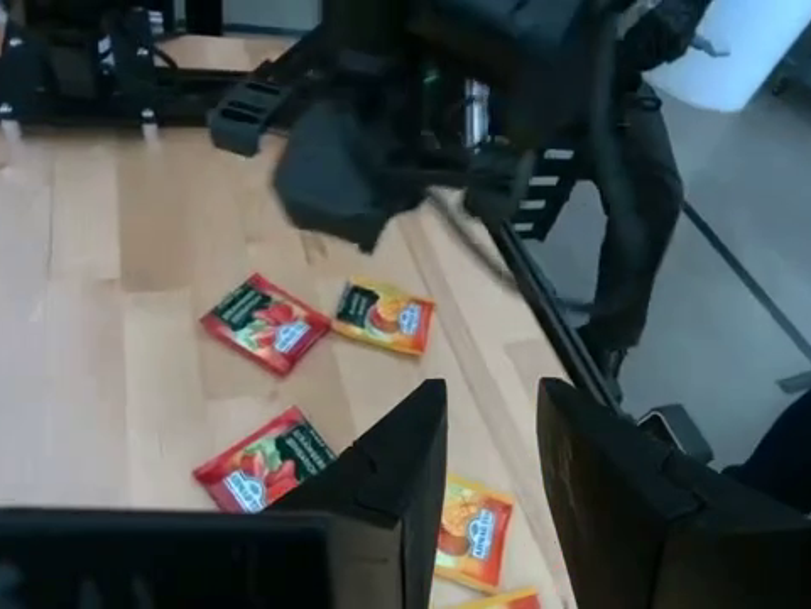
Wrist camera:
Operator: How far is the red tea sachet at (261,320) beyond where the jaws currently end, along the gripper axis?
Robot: ~0.286 metres.
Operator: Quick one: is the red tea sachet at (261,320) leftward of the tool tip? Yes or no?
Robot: Yes.
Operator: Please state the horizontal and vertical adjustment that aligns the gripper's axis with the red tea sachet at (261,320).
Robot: Left 0.134 metres and down 0.092 metres.
